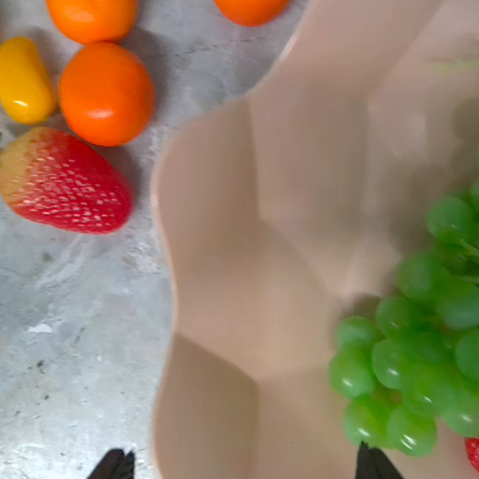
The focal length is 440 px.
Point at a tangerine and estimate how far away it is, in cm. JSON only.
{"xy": [106, 85], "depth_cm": 19.5}
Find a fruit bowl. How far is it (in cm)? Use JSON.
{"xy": [295, 186], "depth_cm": 19.9}
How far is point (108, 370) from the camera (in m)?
0.217
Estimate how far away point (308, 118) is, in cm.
18.9
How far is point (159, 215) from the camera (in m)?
0.155
